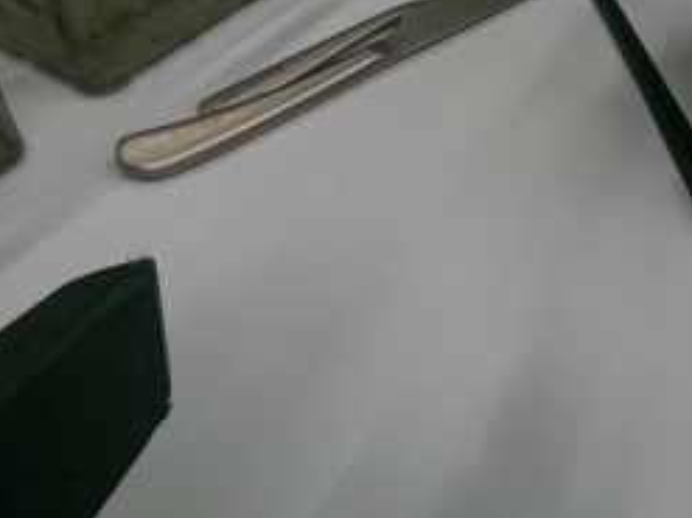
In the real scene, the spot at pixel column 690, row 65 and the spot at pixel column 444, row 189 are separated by 15.0 cm, point to point.
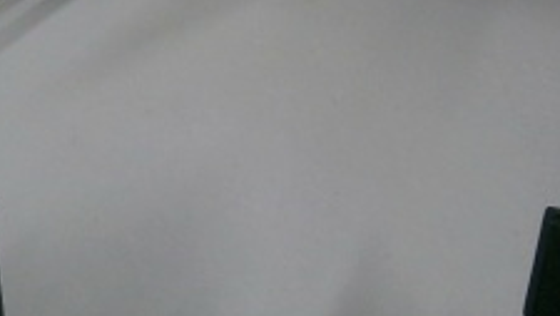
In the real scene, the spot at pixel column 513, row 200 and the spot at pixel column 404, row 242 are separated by 4.7 cm, point to point.
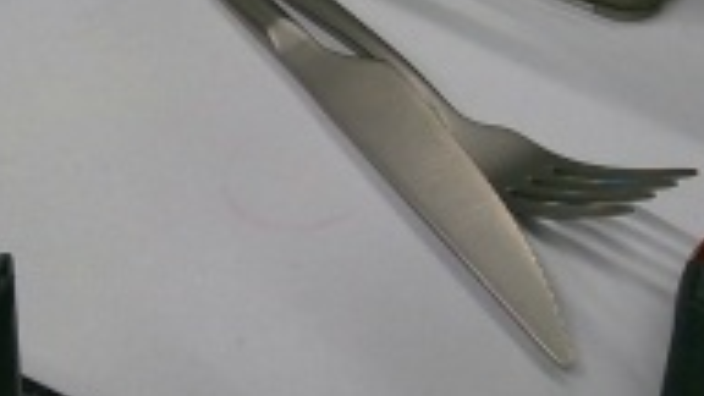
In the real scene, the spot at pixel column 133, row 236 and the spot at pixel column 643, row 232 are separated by 11.3 cm, point to point.
